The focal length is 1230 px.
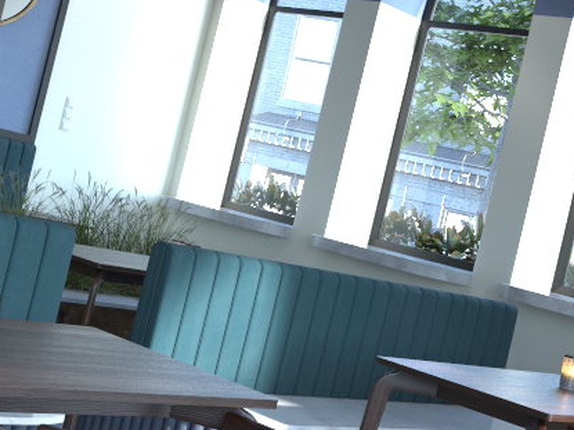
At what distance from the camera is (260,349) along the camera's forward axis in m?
4.64

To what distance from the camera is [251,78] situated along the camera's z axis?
32.8 ft

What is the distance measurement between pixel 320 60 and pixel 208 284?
5356 mm

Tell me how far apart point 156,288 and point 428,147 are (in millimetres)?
4665

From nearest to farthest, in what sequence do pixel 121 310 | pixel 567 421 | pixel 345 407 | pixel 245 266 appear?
pixel 567 421 < pixel 245 266 < pixel 345 407 < pixel 121 310

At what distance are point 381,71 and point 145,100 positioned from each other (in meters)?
1.91

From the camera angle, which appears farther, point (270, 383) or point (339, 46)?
point (339, 46)

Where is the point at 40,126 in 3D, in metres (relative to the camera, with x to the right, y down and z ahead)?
(-1.73, -0.63, 8.83)

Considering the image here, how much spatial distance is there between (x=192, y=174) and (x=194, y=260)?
17.8 ft

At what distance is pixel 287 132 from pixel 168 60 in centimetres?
107

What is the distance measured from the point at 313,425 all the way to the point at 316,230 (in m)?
4.36

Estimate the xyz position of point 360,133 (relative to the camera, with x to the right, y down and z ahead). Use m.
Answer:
(0.52, -0.58, 8.61)

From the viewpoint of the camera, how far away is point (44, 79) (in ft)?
28.7

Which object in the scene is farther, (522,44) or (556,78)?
(522,44)

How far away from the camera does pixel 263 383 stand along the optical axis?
15.4ft

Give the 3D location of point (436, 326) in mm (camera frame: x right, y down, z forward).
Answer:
(659, 494, 5382)

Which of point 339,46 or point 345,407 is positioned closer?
point 345,407

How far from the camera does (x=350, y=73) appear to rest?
860 centimetres

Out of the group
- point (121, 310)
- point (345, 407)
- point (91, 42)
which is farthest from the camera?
point (91, 42)

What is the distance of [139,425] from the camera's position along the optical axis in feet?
14.1

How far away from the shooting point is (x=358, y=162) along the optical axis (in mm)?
8657

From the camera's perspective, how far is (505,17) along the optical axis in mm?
8364

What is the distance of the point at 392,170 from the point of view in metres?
8.83
